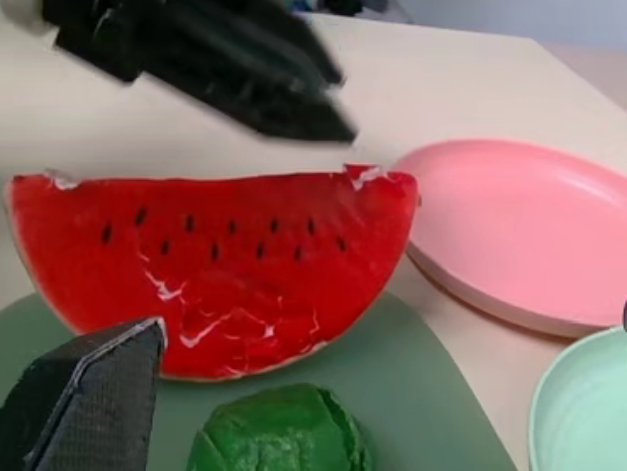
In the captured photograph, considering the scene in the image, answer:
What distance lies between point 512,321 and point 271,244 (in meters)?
0.135

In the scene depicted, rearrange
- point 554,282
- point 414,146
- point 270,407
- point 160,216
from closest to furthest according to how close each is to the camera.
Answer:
point 270,407, point 160,216, point 554,282, point 414,146

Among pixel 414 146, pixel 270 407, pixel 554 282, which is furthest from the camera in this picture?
pixel 414 146

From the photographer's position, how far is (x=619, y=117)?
617mm

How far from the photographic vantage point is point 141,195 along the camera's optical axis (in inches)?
9.54

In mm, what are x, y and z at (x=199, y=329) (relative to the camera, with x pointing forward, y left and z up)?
(258, 44, -36)

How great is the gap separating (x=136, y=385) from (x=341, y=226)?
19.1cm

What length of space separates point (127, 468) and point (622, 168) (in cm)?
51.4

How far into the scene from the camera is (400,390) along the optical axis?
0.921 feet

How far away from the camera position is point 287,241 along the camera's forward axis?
266mm

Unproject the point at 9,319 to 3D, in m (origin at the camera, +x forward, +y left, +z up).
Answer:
(0.286, 0.130, -0.036)

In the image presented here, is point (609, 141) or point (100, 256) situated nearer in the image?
point (100, 256)

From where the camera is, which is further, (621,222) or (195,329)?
(621,222)

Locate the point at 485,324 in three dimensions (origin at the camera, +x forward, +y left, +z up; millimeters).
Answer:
(329, -85, -44)

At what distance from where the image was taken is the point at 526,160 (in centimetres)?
47.4

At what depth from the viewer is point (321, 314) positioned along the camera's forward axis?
27.3 cm

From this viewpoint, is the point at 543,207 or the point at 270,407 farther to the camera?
the point at 543,207

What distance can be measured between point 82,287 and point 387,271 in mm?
120

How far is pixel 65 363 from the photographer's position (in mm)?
74

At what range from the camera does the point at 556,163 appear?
470 mm

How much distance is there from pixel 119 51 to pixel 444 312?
0.193 m

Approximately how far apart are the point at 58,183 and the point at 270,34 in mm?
90

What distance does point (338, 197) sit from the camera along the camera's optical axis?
27.1 cm
